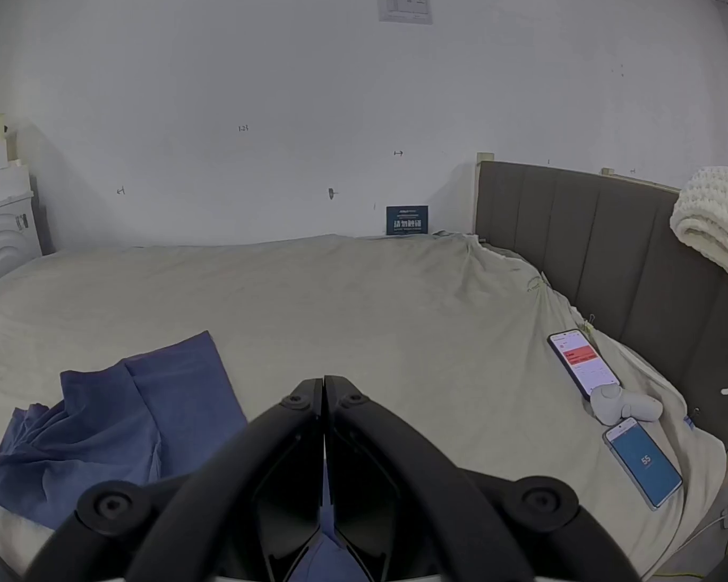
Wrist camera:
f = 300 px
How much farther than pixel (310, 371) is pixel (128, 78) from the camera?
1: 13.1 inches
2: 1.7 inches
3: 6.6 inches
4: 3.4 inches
1
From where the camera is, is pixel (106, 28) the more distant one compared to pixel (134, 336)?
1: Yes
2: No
1
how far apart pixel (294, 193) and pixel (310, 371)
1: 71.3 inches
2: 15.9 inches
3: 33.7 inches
3
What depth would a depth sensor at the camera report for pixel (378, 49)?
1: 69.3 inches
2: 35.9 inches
2
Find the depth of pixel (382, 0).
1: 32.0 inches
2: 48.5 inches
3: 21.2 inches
1
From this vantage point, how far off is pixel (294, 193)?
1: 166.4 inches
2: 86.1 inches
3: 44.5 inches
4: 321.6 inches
3
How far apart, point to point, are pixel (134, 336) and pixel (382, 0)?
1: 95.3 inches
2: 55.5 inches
2
